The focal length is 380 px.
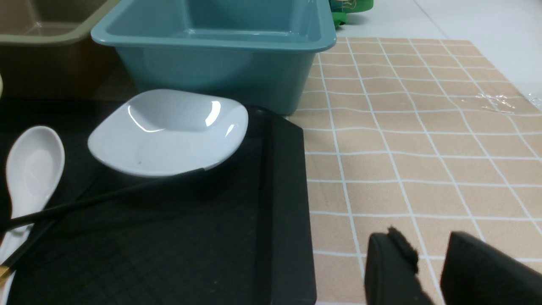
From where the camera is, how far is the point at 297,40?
0.60 m

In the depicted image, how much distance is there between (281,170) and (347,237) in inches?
2.87

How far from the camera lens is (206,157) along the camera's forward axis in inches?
13.79

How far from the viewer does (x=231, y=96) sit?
0.41m

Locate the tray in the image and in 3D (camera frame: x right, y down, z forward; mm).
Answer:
(190, 254), at (-63, 68, 275)

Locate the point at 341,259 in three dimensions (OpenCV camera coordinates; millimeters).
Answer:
(46, 73, 280)

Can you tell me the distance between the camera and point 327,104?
0.45m

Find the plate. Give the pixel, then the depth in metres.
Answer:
[169,131], 0.385 metres

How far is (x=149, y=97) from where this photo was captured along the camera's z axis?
388 millimetres

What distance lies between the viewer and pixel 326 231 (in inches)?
11.85

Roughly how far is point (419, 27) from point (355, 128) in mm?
354

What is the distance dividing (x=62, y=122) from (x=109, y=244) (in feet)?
0.62

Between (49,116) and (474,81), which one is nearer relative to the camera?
(49,116)

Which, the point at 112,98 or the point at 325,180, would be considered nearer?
the point at 325,180

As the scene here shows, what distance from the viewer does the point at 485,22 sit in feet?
2.28

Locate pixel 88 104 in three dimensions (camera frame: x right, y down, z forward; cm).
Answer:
(-20.2, -5.8, 41.1)

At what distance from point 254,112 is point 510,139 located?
27.2cm

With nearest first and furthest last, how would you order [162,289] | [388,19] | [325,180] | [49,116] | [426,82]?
[162,289], [325,180], [49,116], [426,82], [388,19]

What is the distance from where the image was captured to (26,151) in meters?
0.32
